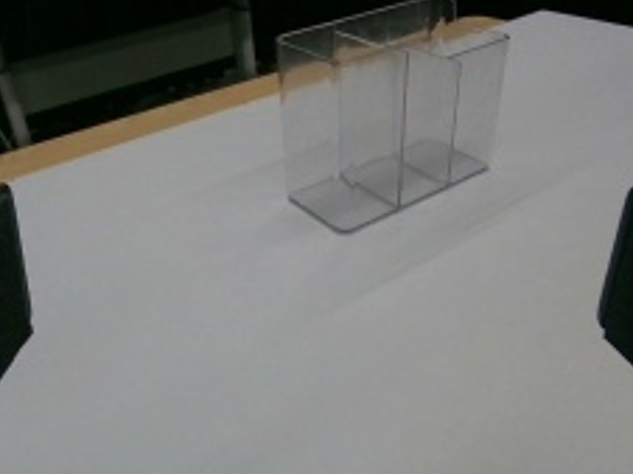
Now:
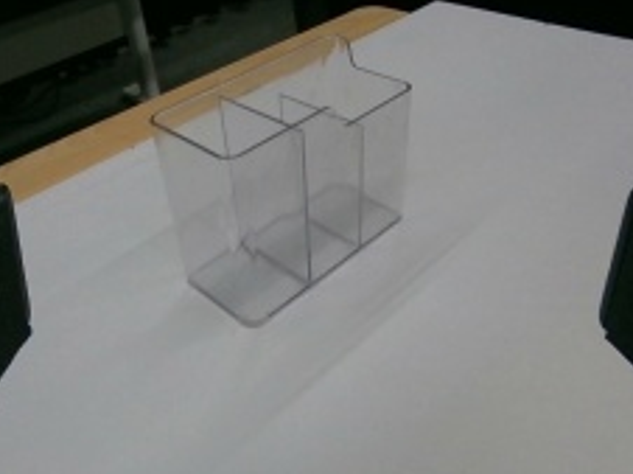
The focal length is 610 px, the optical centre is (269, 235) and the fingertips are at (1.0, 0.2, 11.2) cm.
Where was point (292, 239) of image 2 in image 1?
[386, 175]
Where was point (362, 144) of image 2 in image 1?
[458, 85]
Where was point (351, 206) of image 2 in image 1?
[442, 156]
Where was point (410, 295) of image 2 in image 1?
[490, 228]
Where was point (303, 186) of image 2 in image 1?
[401, 136]
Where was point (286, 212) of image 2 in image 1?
[384, 155]
